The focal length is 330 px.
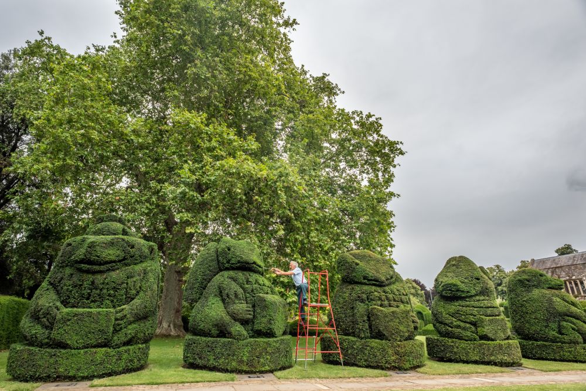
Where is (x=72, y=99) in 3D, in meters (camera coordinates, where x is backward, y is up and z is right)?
(-14.13, 4.11, -9.50)

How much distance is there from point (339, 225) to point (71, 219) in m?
12.1

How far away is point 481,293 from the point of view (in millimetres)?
11117

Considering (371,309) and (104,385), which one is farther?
(371,309)

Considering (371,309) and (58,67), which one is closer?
(371,309)

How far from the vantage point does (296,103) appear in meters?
19.2

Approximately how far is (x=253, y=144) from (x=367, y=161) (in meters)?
7.52

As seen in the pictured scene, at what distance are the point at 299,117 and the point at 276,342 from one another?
484 inches

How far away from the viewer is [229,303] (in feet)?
27.8

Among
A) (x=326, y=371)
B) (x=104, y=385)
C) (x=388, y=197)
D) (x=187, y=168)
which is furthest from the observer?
(x=388, y=197)

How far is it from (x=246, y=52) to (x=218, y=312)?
45.6 feet

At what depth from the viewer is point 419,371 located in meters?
9.26

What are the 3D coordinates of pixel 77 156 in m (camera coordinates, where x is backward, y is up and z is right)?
(-14.35, 1.69, -9.41)

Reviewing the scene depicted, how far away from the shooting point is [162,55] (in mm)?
16828

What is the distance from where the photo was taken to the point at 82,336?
7184mm

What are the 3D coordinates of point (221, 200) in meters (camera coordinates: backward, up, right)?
(-13.74, -0.22, -3.01)

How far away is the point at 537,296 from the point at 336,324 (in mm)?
7607

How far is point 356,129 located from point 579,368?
1383 centimetres

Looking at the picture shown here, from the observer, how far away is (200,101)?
57.9ft

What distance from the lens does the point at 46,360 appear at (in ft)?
22.8

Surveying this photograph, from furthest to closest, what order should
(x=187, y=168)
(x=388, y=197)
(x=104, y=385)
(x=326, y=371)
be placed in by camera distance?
1. (x=388, y=197)
2. (x=187, y=168)
3. (x=326, y=371)
4. (x=104, y=385)

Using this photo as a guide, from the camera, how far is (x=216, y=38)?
17.1 m

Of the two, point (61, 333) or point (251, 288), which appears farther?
point (251, 288)
